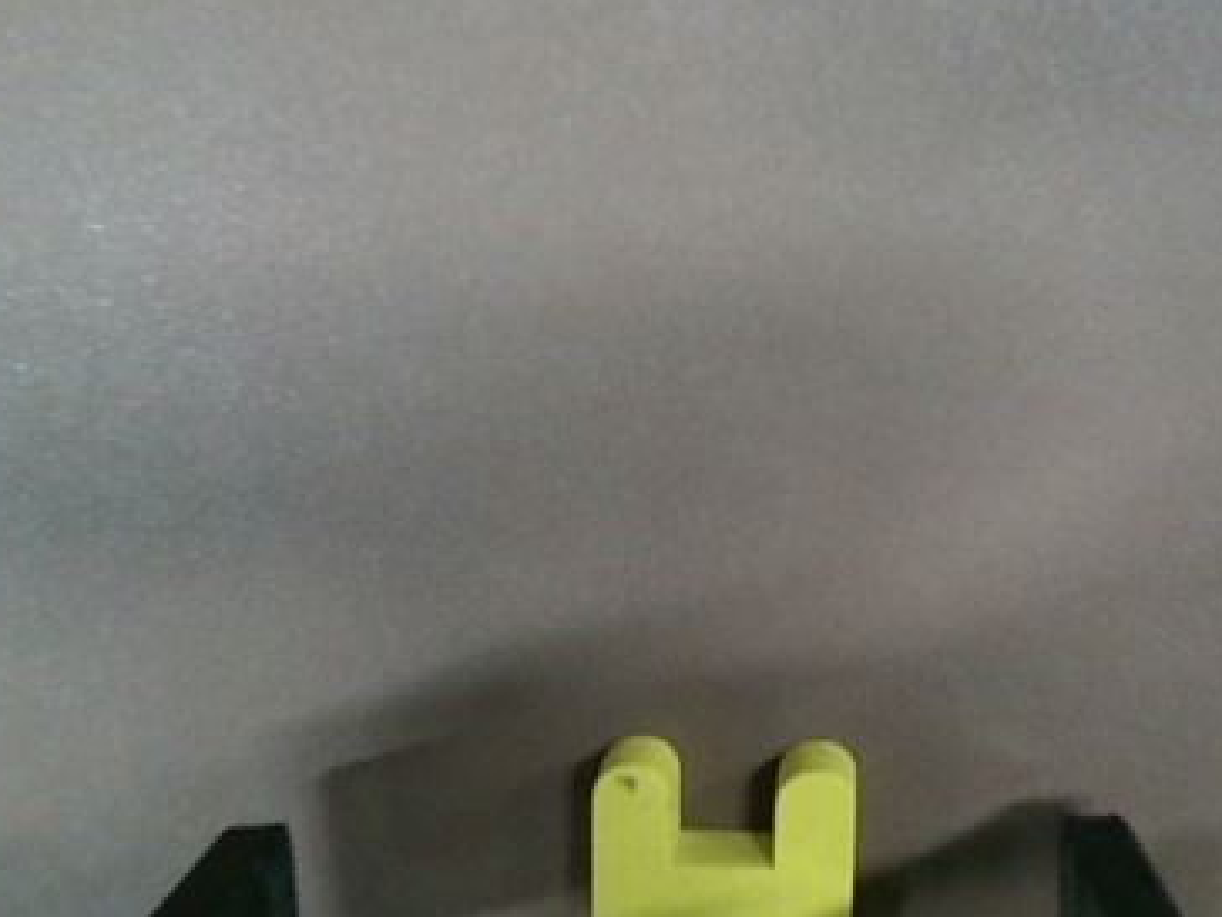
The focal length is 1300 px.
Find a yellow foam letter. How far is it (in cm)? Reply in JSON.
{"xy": [673, 881], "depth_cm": 14.4}
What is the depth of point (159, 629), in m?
0.15
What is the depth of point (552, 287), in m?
0.14
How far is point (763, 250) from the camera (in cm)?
14.1
